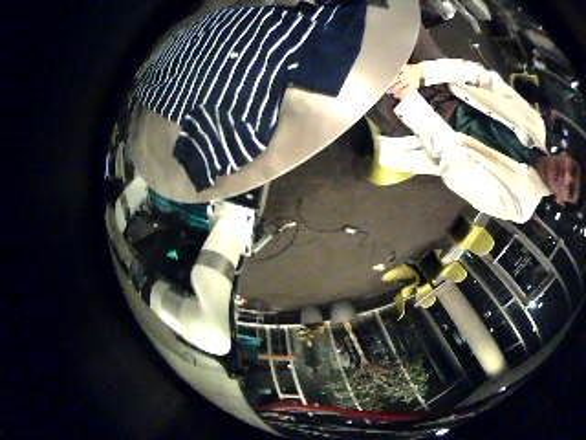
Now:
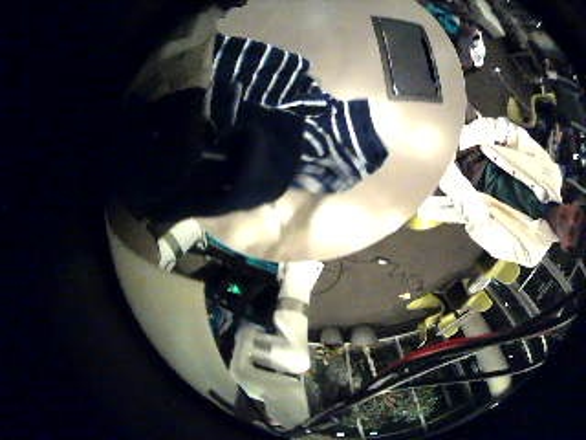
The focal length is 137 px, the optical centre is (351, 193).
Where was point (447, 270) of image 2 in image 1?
[419, 240]
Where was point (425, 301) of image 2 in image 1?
[400, 272]
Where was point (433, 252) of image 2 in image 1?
[403, 219]
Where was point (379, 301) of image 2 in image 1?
[353, 273]
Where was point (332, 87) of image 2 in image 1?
out of view
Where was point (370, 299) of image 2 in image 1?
[343, 272]
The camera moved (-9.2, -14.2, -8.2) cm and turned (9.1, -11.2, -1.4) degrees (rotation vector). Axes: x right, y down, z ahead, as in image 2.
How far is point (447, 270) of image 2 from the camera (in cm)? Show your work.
Same point in image 1: (419, 240)
Lens distortion: too large to triangulate
Depth by eye ≈ 166.2 cm
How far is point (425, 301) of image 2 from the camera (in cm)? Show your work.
Same point in image 1: (400, 272)
Lens distortion: too large to triangulate
Depth by eye ≈ 175.5 cm
